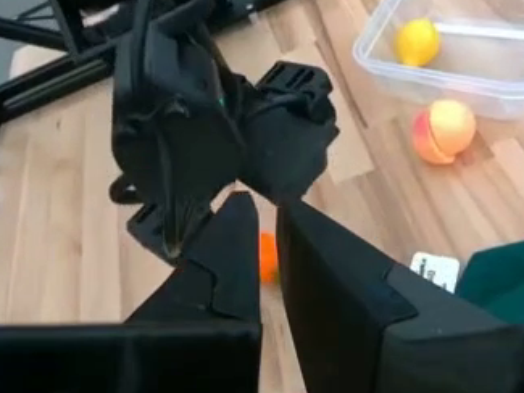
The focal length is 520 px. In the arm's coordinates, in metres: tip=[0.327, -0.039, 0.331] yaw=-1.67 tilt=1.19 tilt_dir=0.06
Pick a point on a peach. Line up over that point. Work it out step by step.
Peach: pixel (444, 132)
Where the gripper would land: below the picture
Gap right in the picture ≈ 0.095 m
Gap up in the picture ≈ 0.252 m
Picture right, in the arm's axes = (cos(yaw), sin(yaw)) = (cos(-1.67), sin(-1.67)) = (-0.099, -0.995)
Picture up, in the arm's axes = (-sin(yaw), cos(yaw)) = (0.995, -0.099)
Move = gap right × picture right + gap up × picture up = 0.095 × (-0.099, -0.995) + 0.252 × (0.995, -0.099) = (0.241, -0.119) m
New position = tip + move = (0.327, -0.039) + (0.241, -0.119) = (0.568, -0.158) m
Distance to move = √(0.241² + (-0.119)²) = 0.269 m
Lined up before the move (within 0.02 m)? 0.269 ≥ 0.02, so no
